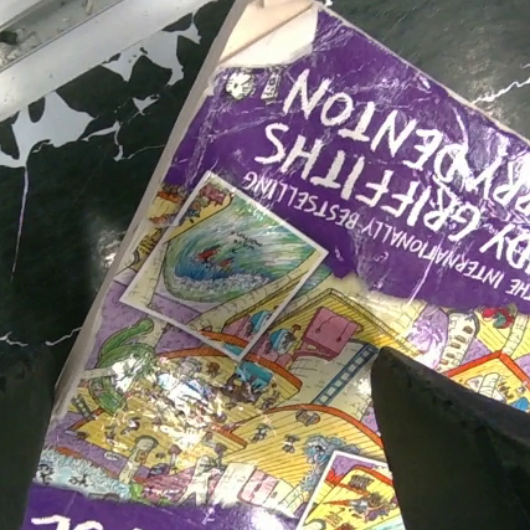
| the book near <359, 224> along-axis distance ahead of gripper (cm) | 1.8 |
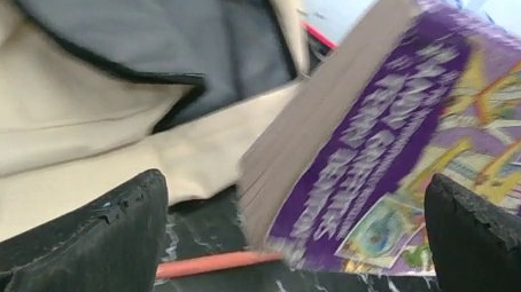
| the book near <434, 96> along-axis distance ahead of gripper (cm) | 4.7 |
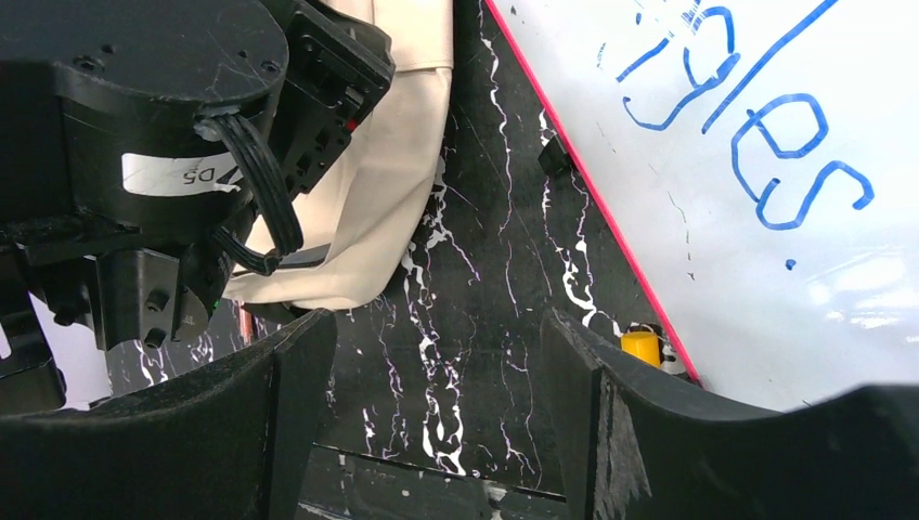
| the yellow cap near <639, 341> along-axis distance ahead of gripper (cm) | 6.0 |
